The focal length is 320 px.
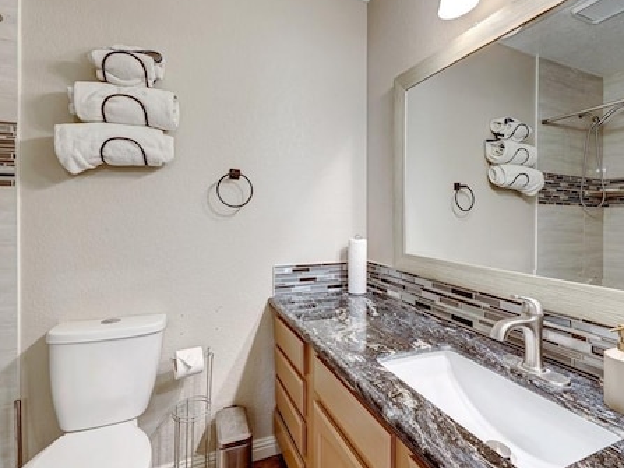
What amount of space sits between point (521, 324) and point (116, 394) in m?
1.45

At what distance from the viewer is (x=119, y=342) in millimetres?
1284

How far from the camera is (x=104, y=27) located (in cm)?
132

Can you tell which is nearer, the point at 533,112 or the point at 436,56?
the point at 533,112

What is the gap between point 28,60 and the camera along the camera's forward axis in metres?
1.23

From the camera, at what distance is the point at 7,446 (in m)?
1.32

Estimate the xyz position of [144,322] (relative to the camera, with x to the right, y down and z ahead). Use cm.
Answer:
(-70, 36, 136)

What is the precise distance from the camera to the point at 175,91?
1.43m

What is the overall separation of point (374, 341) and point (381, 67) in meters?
1.39

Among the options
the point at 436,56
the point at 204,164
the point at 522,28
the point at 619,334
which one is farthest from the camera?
the point at 204,164

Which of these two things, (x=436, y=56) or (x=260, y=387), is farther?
(x=260, y=387)

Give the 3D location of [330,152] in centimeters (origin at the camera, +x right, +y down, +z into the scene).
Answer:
(10, -46, 175)

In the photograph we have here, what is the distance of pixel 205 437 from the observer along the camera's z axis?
161 centimetres

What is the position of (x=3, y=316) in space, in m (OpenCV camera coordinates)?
(-1.21, 0.31, 1.27)

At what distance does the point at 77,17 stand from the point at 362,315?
1.77 metres

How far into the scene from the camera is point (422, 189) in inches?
57.7

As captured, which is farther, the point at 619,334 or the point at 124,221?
the point at 124,221

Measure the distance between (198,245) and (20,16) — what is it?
1.16 metres

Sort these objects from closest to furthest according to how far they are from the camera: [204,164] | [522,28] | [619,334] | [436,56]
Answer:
[619,334] < [522,28] < [436,56] < [204,164]

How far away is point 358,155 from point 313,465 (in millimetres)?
1453

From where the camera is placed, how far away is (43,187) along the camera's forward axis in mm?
1288

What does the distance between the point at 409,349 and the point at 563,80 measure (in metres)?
0.95

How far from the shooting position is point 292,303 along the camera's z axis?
5.25 feet
